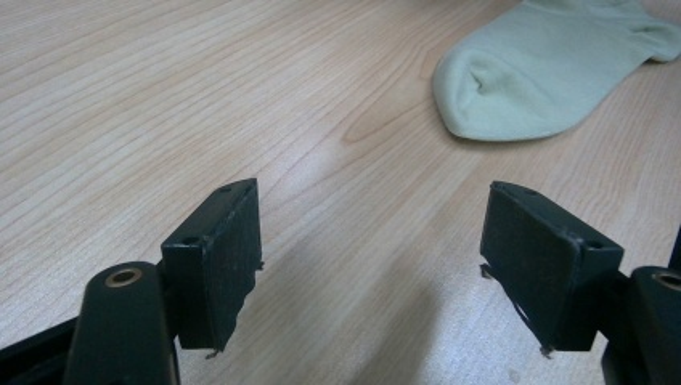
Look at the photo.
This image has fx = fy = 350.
**Question:** Would you say the flat sock at <545, 72> sits under 10 inches away from the camera?
A: No
B: Yes
**Answer:** B

**Question:** Depth to the point at <214, 214>, please.
A: 2.9 inches
B: 27.5 inches
C: 13.1 inches
D: 6.2 inches
**Answer:** A

**Question:** what depth is the point at <130, 193> at
A: 4.8 inches
B: 7.3 inches
**Answer:** A

**Question:** Camera-wise, the point at <542, 39> or the point at <575, 122>, which is closer?
A: the point at <542, 39>
B: the point at <575, 122>
**Answer:** B

**Question:** At what distance from the camera does the point at <572, 58> appear?
A: 16.6 inches
B: 24.3 inches
C: 11.3 inches
D: 7.7 inches
**Answer:** D

**Question:** Can you estimate how far the flat sock at <545, 72> is from the point at <130, 193>?
A: 4.6 inches
B: 8.0 inches
C: 2.6 inches
**Answer:** B

